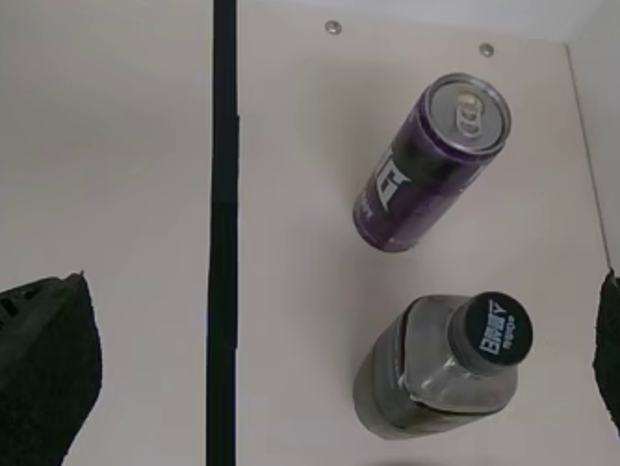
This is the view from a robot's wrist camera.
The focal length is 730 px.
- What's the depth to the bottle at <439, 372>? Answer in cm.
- 37.9 centimetres
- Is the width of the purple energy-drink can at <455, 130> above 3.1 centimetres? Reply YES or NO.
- YES
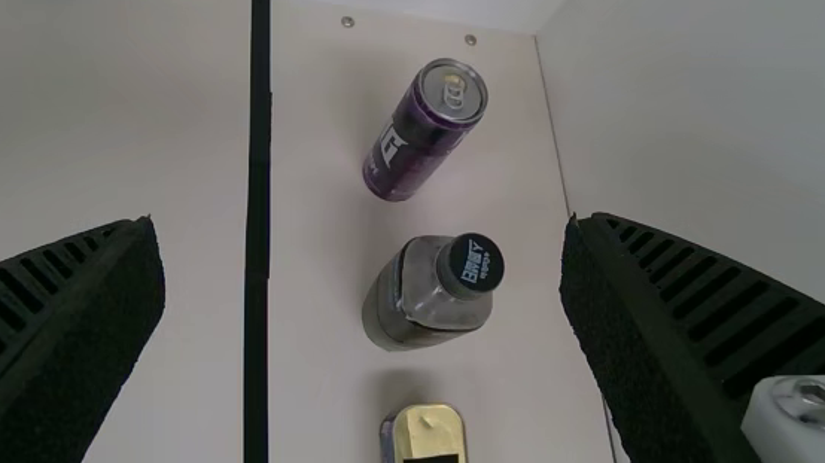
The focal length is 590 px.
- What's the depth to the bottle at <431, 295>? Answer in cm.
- 37.8 centimetres
